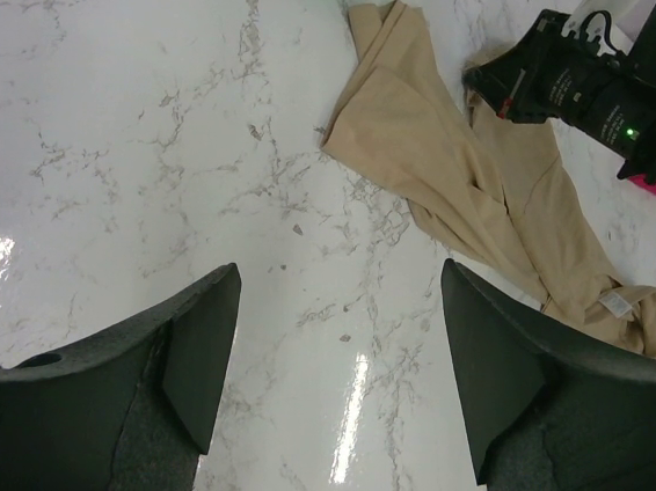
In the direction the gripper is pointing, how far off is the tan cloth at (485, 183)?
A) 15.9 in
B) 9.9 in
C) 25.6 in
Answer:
B
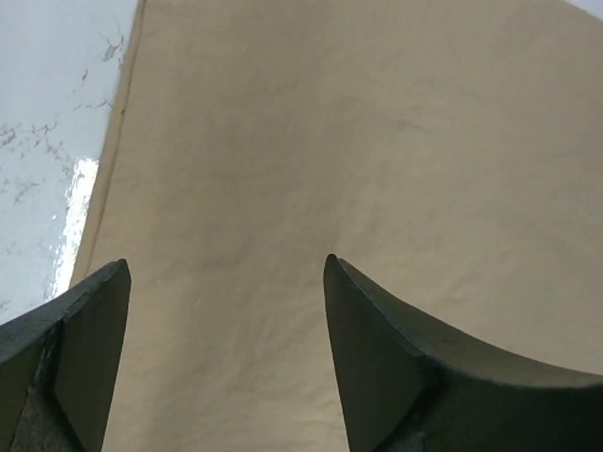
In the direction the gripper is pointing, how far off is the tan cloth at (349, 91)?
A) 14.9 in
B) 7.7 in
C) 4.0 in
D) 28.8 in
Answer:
B
